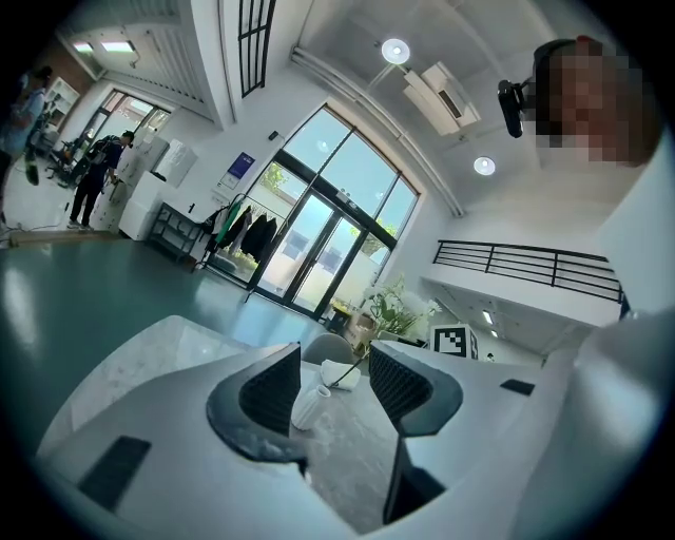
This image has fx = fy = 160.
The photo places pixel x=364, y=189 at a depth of 3.76 m.
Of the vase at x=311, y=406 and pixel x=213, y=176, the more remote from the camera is pixel x=213, y=176.
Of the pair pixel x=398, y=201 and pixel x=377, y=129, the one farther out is pixel x=398, y=201.
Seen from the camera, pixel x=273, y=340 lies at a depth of 1.99 m.
